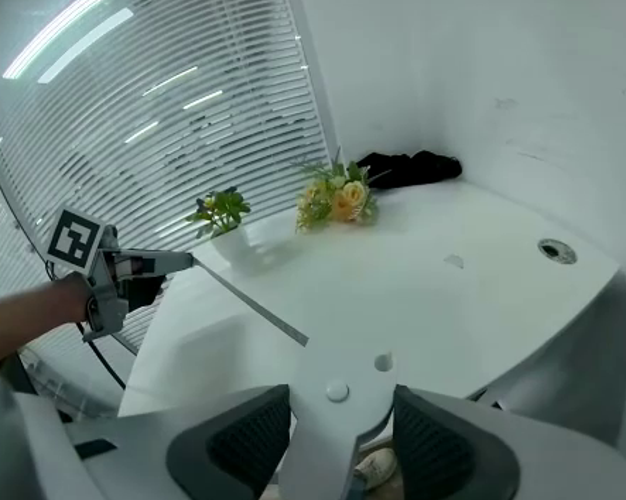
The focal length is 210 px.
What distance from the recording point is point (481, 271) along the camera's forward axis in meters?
0.226

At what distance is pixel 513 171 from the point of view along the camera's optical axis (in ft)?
1.066

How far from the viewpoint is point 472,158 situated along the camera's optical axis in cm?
42.9

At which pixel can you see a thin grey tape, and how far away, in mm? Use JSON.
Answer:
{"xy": [250, 301], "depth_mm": 320}

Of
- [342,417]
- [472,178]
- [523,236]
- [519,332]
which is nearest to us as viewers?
[342,417]

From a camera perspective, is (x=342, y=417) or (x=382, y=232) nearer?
(x=342, y=417)

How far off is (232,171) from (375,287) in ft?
1.701

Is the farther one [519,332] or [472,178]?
[472,178]

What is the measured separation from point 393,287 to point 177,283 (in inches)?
18.66

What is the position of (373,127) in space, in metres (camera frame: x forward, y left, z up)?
(0.563, -0.163, 0.353)

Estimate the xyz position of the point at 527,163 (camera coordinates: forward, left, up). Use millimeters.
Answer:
(285, -403, 188)

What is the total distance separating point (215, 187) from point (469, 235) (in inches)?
24.57

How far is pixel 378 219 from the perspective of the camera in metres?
0.422

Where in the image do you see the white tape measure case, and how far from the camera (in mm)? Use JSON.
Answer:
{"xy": [331, 445], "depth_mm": 65}

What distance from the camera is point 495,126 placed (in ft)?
1.091

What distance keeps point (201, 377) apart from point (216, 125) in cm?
58.4

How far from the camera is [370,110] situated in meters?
0.541

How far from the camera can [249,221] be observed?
65.0 centimetres

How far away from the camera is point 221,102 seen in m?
0.503
